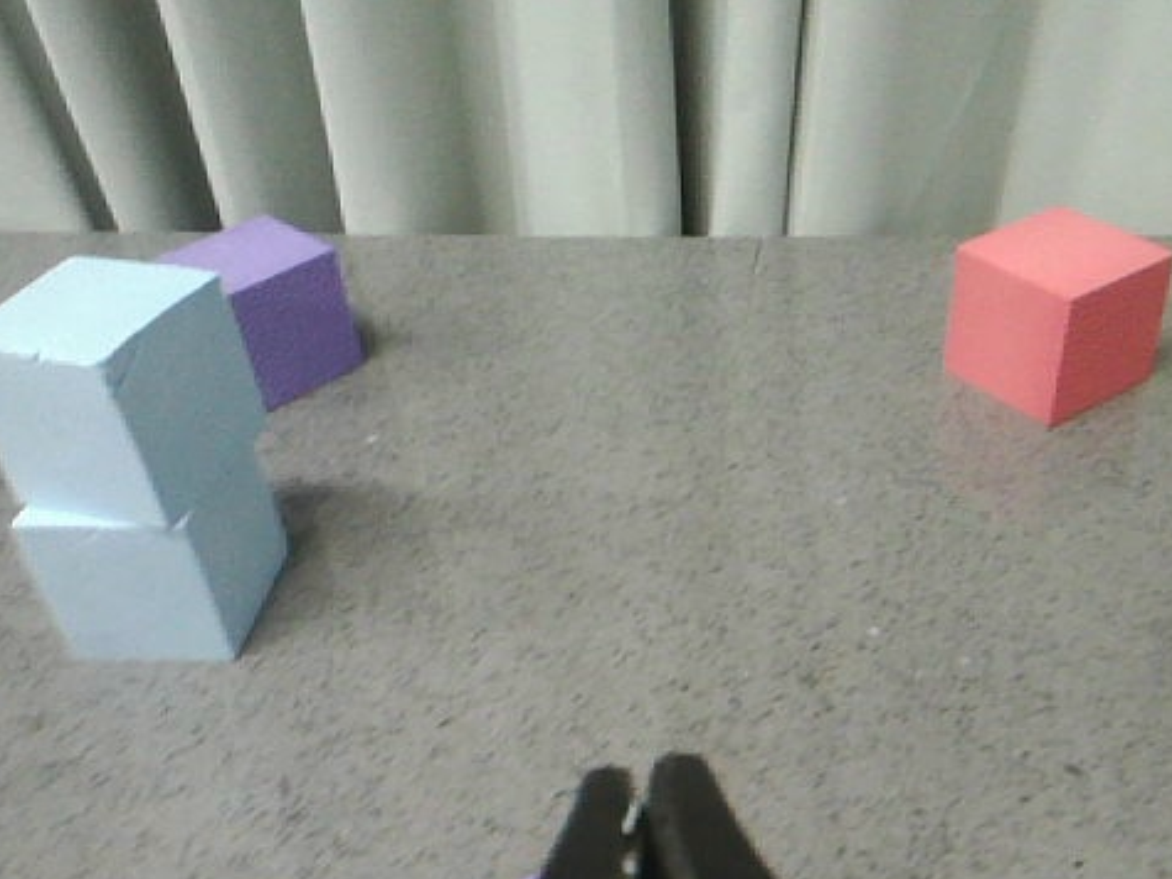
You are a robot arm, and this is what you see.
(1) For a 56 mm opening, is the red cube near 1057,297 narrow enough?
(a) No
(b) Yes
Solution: (a)
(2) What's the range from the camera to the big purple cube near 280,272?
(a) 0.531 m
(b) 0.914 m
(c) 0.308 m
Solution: (a)
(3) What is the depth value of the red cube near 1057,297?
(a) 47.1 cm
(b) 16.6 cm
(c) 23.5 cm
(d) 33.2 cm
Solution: (a)
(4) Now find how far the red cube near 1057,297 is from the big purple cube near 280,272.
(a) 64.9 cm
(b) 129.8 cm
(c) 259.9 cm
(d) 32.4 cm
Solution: (d)
